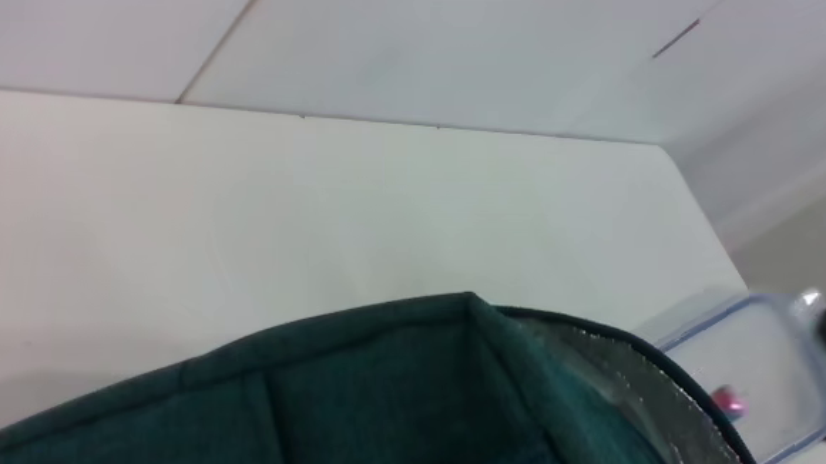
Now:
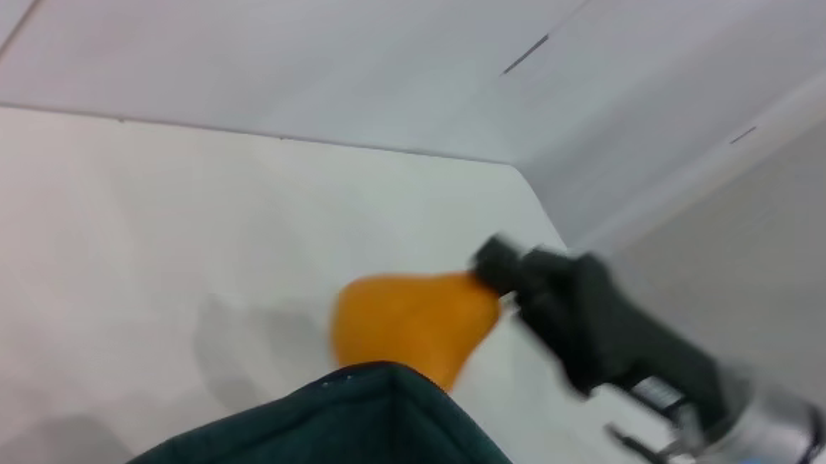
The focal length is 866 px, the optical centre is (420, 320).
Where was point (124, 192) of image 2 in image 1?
[303, 181]
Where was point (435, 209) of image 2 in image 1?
[577, 191]
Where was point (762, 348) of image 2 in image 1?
out of view
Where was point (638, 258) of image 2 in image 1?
[785, 237]
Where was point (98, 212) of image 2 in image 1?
[283, 199]
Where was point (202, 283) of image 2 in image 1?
[368, 262]
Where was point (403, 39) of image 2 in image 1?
[555, 32]
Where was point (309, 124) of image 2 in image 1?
[462, 113]
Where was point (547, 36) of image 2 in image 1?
[696, 22]
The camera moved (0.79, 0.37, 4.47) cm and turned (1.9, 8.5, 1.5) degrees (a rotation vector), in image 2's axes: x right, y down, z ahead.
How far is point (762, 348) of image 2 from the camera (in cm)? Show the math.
In image 1: out of view, so can't triangulate
Estimated depth ≈ 146.5 cm
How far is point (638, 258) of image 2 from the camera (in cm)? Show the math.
In image 1: (785, 237)
Lens distortion: small
Corrected for the turn = (785, 237) rotated by (-1.9, -8.5, -1.5) degrees = (639, 262)
Shift in y = 262 − 258 = 4 px, too small to triangulate
Estimated depth ≈ 152.5 cm
